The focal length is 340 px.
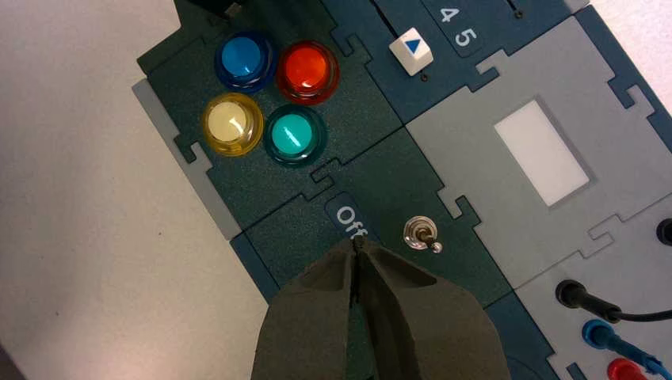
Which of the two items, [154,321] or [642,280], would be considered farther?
[154,321]

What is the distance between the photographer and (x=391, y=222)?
170 mm

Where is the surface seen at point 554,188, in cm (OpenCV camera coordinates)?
(10.9, 0.0, 16.6)

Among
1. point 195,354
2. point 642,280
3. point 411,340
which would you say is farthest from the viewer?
point 195,354

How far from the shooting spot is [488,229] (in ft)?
0.549

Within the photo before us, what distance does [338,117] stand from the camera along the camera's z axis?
0.563 ft

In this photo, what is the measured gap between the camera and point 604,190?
16.4cm

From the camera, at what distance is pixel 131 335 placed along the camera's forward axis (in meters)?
0.266

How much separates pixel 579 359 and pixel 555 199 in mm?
79

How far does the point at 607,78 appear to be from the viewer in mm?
164

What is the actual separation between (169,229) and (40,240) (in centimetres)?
11.1

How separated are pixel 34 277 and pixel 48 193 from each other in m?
0.069

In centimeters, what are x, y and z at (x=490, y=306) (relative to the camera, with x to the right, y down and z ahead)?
(7.8, 5.9, 16.7)

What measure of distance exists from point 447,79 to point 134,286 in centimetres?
27.1

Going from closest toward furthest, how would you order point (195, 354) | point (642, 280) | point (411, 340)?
point (411, 340) → point (642, 280) → point (195, 354)

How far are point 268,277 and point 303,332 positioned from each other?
0.356 feet

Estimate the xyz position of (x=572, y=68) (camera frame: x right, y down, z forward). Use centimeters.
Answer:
(11.8, -5.9, 16.5)

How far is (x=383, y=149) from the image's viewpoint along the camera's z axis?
0.170 metres

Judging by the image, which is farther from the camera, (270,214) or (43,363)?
(43,363)

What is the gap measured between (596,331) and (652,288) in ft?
0.114

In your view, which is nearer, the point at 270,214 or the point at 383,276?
the point at 383,276

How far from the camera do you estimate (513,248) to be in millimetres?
167

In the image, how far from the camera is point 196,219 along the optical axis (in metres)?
0.264
